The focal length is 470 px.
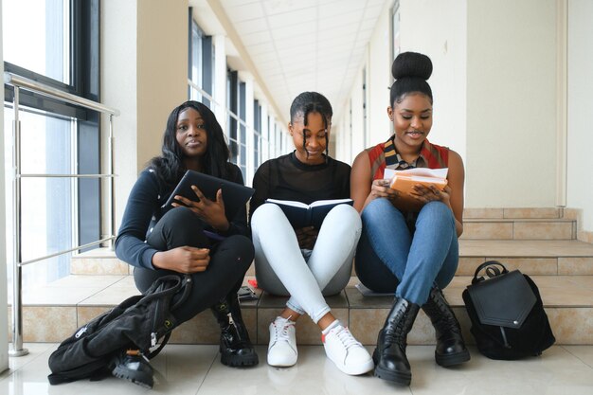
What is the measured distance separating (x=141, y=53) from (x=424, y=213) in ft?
6.50

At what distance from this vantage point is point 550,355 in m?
1.72

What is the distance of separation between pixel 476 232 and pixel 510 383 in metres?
1.85

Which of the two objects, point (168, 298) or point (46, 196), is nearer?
point (168, 298)

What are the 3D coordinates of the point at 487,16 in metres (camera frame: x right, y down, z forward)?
(1.40, -1.33, 3.48)

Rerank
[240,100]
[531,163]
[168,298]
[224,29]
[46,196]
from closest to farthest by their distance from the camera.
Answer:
[168,298] → [46,196] → [531,163] → [224,29] → [240,100]

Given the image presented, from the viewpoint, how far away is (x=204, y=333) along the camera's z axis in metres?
1.88

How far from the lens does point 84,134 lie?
2633 mm

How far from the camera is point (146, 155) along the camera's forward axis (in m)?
2.80

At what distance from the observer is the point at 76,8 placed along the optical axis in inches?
103

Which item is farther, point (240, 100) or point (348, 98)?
point (348, 98)

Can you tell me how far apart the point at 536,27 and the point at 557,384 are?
2.79 meters

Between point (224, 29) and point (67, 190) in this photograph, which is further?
point (224, 29)

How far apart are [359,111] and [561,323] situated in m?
8.70

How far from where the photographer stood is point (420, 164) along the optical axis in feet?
6.33

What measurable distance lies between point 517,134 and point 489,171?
1.10 feet

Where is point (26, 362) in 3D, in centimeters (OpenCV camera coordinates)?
(-95, 58, 166)

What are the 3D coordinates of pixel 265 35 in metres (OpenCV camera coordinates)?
(-0.43, -2.25, 6.58)

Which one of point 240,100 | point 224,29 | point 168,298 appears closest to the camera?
point 168,298

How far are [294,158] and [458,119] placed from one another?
7.31 feet

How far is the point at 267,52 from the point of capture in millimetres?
7422

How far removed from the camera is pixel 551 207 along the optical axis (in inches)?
135

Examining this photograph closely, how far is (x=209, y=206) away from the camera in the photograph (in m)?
1.64
